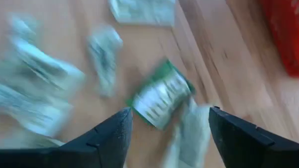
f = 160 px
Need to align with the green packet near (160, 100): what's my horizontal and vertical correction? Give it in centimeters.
0.8 cm left; 0.0 cm up
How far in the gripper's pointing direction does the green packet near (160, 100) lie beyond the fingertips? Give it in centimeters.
1.8 cm
